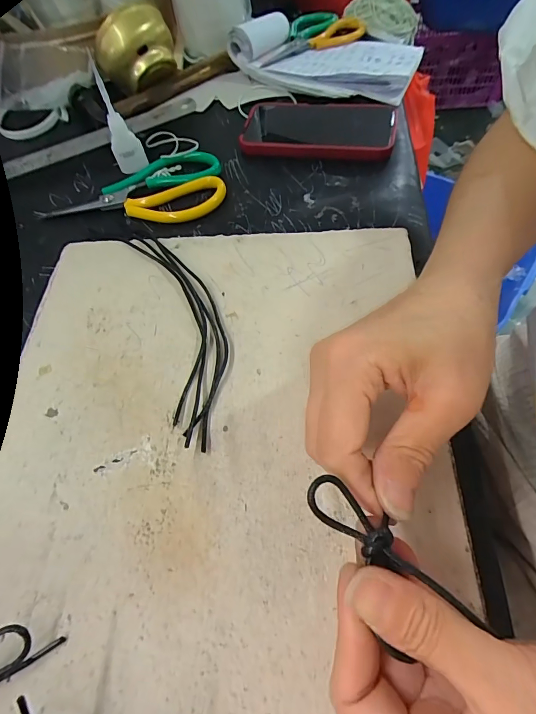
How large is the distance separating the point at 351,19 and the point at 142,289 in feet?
1.820

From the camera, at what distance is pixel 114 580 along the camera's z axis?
0.205 metres

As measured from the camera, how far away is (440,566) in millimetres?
194

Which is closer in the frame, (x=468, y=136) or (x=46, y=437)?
(x=46, y=437)

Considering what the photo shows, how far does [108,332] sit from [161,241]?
3.88 inches

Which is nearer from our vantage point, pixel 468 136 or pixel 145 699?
pixel 145 699

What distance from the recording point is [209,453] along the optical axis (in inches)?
9.20

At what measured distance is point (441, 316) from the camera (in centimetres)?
15.7

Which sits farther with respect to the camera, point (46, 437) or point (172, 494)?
point (46, 437)

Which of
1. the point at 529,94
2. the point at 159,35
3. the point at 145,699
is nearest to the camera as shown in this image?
the point at 145,699

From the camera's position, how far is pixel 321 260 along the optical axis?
0.994ft

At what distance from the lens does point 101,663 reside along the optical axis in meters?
0.187

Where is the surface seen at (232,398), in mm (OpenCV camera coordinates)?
(-24, 28, 250)

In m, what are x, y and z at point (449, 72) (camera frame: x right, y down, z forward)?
(0.858, -1.346, 1.781)

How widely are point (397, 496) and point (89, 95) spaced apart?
0.555 metres

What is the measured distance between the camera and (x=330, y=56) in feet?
1.646

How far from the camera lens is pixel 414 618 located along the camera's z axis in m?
0.123

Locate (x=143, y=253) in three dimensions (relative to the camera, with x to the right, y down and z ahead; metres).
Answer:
(-0.106, -0.088, 0.322)

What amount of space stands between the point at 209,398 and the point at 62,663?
0.154 metres

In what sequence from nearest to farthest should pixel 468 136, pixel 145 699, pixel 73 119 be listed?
pixel 145 699, pixel 73 119, pixel 468 136

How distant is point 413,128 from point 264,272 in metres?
0.567

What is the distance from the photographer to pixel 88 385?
266 mm

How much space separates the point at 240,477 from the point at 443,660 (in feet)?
0.435
